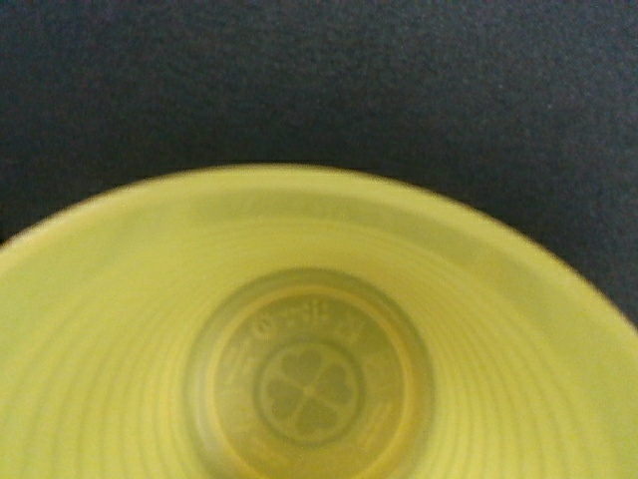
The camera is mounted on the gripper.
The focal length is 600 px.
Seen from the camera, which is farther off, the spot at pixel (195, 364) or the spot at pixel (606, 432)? spot at pixel (195, 364)
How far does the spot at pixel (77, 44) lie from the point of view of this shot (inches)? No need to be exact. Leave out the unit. 5
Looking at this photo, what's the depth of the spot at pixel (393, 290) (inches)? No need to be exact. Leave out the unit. 5
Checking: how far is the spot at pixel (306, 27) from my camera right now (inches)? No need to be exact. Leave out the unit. 5
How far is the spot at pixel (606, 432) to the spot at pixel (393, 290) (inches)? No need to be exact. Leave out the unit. 2
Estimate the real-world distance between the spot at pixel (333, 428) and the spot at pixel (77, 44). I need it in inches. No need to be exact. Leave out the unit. 4
